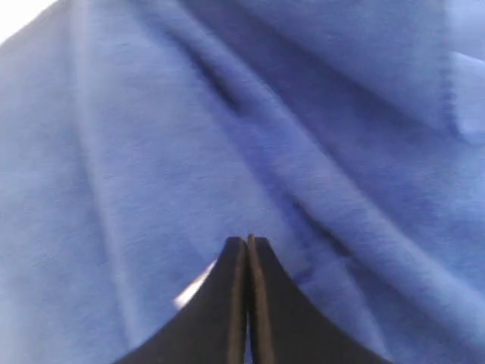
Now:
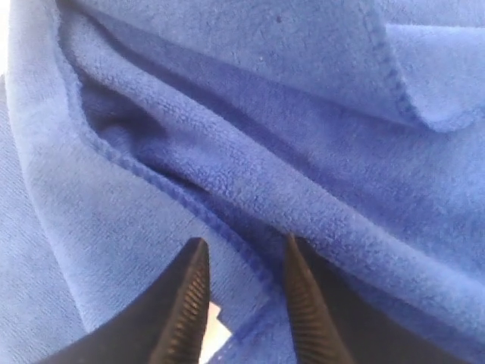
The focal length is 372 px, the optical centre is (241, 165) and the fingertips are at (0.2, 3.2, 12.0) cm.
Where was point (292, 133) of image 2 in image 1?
[327, 122]
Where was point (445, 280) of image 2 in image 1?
[435, 276]
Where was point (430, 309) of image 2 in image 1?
[420, 298]
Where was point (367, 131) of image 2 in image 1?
[392, 132]
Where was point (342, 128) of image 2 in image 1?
[371, 125]
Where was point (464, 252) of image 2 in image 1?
[452, 254]
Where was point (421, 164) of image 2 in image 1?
[431, 171]
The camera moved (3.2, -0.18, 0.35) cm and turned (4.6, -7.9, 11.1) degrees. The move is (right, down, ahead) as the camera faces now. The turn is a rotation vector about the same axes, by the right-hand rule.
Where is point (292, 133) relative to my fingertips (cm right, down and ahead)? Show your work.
In image 1: (327, 122)
Lens distortion: small
Without the rotation = (327, 122) rotated by (-4.6, 7.9, -11.1) degrees = (374, 129)
Parallax in x = 374 − 292 = 82 px
Pixels from centre = 374 − 241 = 133 px
Depth = (focal length × move right − pixels from centre × move ahead) ÷ parallax = (372 × 3.2 − 133 × 0.35) ÷ 82 = (1190.4 − 46.55) ÷ 82 = 1143.85 ÷ 82 = 13.9 cm
Right of the camera = (x − centre x) × depth ÷ focal length = (292 − 241) × 13.9 ÷ 372 = 1.9 cm
Down from the camera = (y − centre y) × depth ÷ focal length = (133 − 165) × 13.9 ÷ 372 = -1.2 cm
Offset = (right, down, depth) − fingertips = (1.9, -1.2, 13.9) − (0.2, 3.2, 12.0) = (1.7, -4.4, 1.9) cm
Between the fingers? no
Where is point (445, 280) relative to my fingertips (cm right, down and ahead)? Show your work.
In image 1: (435, 276)
Lens distortion: small
Without the rotation = (435, 276) rotated by (-4.6, 7.9, -11.1) degrees = (535, 271)
Parallax in x = 535 − 445 = 90 px
Pixels from centre = 535 − 241 = 294 px
Depth = (focal length × move right − pixels from centre × move ahead) ÷ parallax = (372 × 3.2 − 294 × 0.35) ÷ 90 = (1190.4 − 102.9) ÷ 90 = 1087.5 ÷ 90 = 12.1 cm
Right of the camera = (x − centre x) × depth ÷ focal length = (445 − 241) × 12.1 ÷ 372 = 6.6 cm
Down from the camera = (y − centre y) × depth ÷ focal length = (280 − 165) × 12.1 ÷ 372 = 3.7 cm
Offset = (right, down, depth) − fingertips = (6.6, 3.7, 12.1) − (0.2, 3.2, 12.0) = (6.4, 0.5, 0.1) cm
Between the fingers? no
